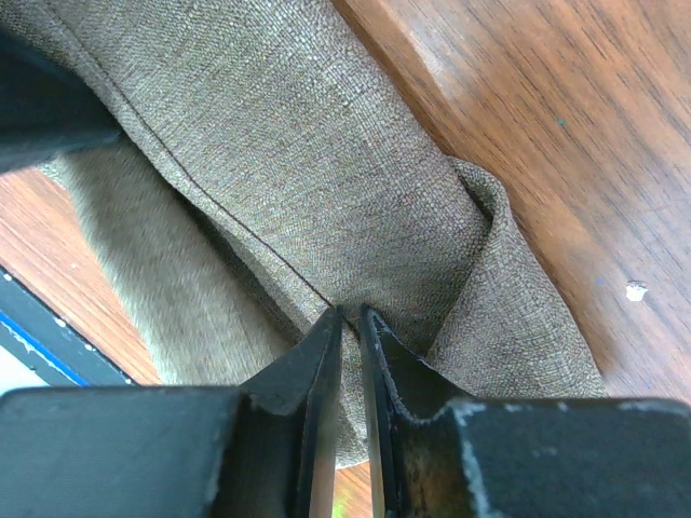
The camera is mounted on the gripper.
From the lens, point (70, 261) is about 223 millimeters away.
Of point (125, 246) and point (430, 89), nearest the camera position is point (430, 89).
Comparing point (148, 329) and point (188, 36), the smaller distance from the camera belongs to point (188, 36).
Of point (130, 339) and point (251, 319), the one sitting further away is point (130, 339).
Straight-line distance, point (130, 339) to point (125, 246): 143 millimeters.
